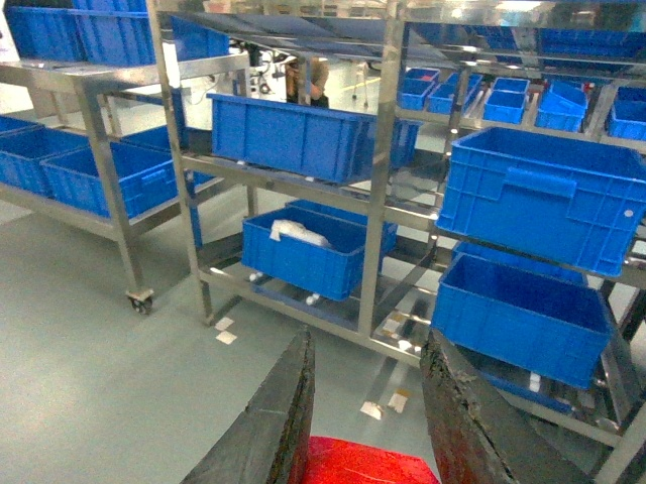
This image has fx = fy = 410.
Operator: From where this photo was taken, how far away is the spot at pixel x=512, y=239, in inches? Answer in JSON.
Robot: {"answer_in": 28.5}
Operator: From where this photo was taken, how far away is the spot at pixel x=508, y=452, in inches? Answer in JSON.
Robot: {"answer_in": 2.5}
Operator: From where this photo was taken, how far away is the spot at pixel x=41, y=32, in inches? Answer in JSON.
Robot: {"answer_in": 59.0}
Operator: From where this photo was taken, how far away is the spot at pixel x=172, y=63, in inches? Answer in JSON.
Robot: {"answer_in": 43.0}
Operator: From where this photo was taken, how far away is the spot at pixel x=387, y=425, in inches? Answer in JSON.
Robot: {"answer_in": 48.2}
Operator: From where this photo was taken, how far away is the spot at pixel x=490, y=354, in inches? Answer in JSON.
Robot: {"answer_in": 43.3}
